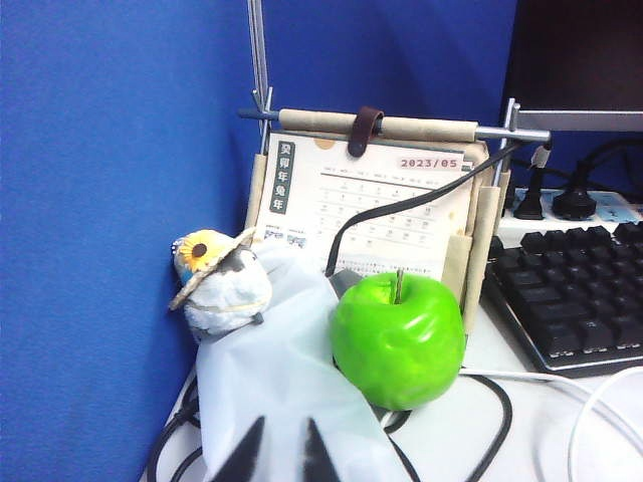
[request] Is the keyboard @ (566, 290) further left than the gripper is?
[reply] No.
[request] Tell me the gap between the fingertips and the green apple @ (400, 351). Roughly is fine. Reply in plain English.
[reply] Right now, the green apple @ (400, 351) is 16 centimeters from the gripper tips.
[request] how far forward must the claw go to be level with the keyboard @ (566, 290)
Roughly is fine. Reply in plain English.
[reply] The forward offset of the keyboard @ (566, 290) from the gripper's fingertips along the approach axis is 22 centimeters.
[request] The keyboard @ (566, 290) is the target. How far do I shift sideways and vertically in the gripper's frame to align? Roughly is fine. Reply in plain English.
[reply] The in-plane displacement from the gripper axis to the keyboard @ (566, 290) amounts to 18 centimeters right and 12 centimeters down.
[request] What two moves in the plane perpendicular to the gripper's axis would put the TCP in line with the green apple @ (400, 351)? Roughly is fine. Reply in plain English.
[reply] In the gripper frame, pointing the fingers straight at the green apple @ (400, 351) calls for a shift of 5 centimeters right and 9 centimeters down.
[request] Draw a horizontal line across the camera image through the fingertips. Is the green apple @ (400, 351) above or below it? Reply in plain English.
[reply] The green apple @ (400, 351) appears above the fingertips in the camera image.
